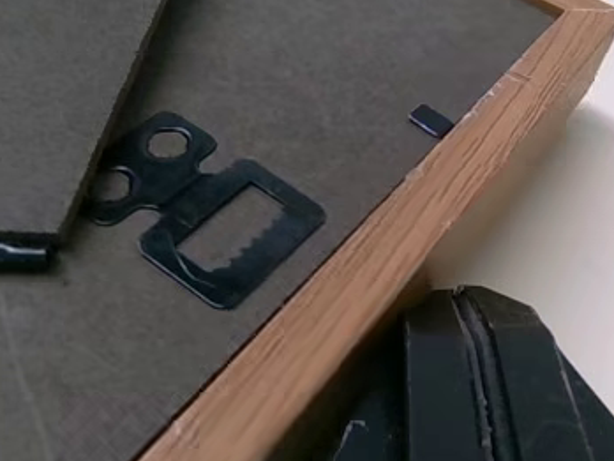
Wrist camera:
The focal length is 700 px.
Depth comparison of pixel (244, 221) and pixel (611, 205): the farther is pixel (611, 205).
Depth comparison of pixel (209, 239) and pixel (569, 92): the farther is pixel (569, 92).
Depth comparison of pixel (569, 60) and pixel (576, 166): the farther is pixel (576, 166).
